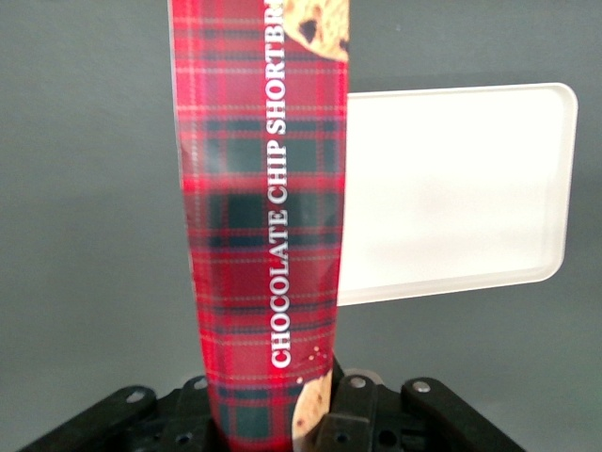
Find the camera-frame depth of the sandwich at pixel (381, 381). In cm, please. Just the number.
sandwich not found
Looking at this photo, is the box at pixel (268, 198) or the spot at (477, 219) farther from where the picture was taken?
spot at (477, 219)
